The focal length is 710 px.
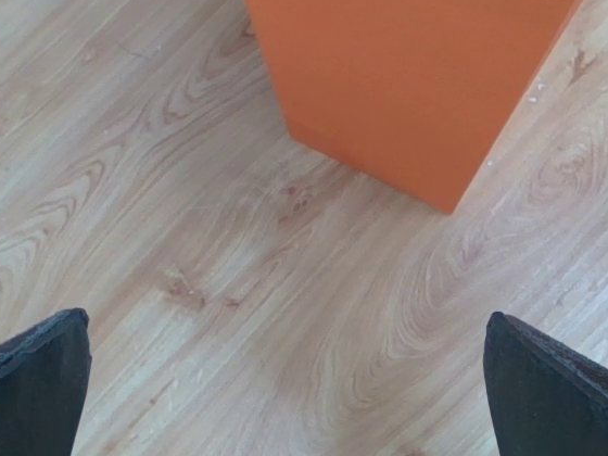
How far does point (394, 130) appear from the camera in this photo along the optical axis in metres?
0.336

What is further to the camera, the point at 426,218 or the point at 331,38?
the point at 426,218

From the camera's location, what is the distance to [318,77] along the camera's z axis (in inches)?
12.43

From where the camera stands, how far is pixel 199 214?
445 mm

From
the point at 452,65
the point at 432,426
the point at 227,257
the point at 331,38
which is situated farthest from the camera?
the point at 227,257

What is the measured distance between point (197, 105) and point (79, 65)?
0.086 meters

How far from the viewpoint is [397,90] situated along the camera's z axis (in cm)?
28.7

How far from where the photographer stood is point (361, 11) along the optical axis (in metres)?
0.236

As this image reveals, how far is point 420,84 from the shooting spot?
0.892 ft

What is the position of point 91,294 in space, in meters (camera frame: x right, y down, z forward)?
(-0.134, 0.042, 0.441)

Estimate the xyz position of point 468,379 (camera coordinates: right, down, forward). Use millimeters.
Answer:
(97, 90, 416)

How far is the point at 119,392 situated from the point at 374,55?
270mm

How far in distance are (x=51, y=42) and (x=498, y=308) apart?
339 millimetres

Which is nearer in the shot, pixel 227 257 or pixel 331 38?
pixel 331 38

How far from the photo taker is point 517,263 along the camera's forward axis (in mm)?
426

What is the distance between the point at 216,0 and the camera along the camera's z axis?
1.546ft

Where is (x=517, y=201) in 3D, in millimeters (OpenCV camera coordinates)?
(130, -16, 433)

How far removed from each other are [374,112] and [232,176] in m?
0.146

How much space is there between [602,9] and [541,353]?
1.309ft

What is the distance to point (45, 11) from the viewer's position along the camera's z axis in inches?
18.84

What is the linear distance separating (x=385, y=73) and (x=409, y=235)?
0.566ft

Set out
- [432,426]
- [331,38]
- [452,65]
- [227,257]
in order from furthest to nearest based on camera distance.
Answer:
[227,257], [432,426], [331,38], [452,65]

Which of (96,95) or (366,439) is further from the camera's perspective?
(96,95)
